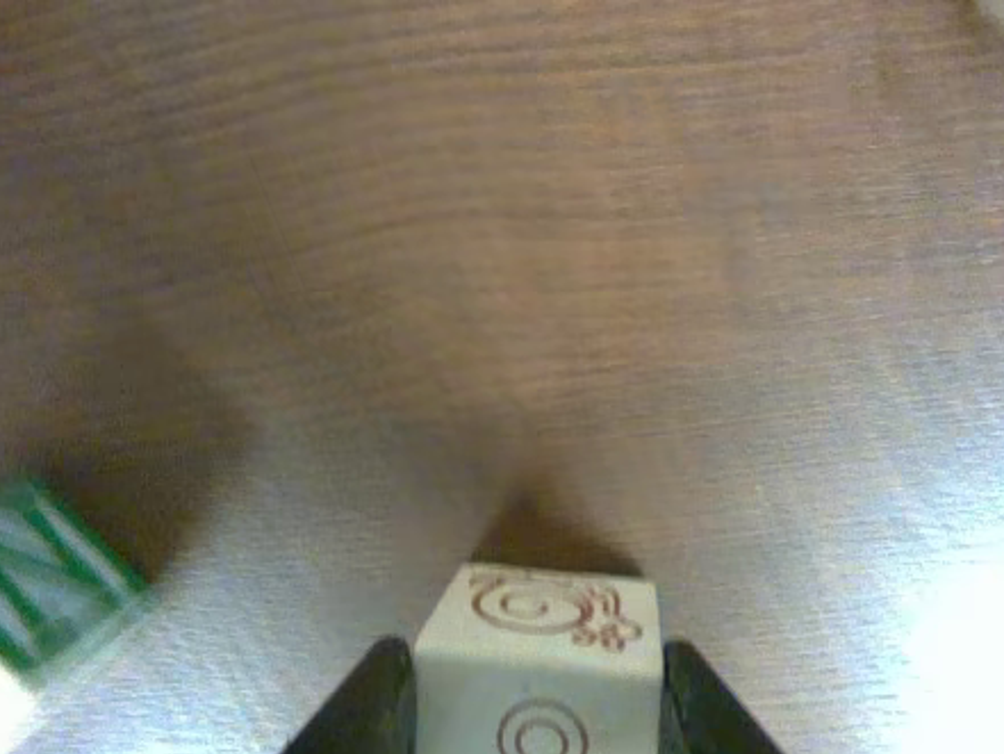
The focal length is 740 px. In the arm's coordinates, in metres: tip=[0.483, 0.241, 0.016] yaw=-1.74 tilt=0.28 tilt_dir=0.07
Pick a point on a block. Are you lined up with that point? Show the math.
Block: at (540, 645)
Going straight down, the gripper lands at: (529, 678)
Offset right in the image ≈ 0.002 m
Offset up in the image ≈ 0.008 m
Image right, in the arm's axes = (cos(yaw), sin(yaw)) = (cos(-1.74), sin(-1.74)) = (-0.168, -0.986)
Image up, in the arm's axes = (-sin(yaw), cos(yaw)) = (0.986, -0.168)
Move = offset right * image right + offset up * image up = 0.002 * (-0.168, -0.986) + 0.008 * (0.986, -0.168) = (0.008, -0.003) m
Goal = tip + move = (0.483, 0.241) + (0.008, -0.003) = (0.491, 0.238) m
Distance to move = sqrt(0.008^2 + (-0.003)^2) = 0.009 m
Lined up (within 0.02 m)? 0.009 < 0.02, so yes
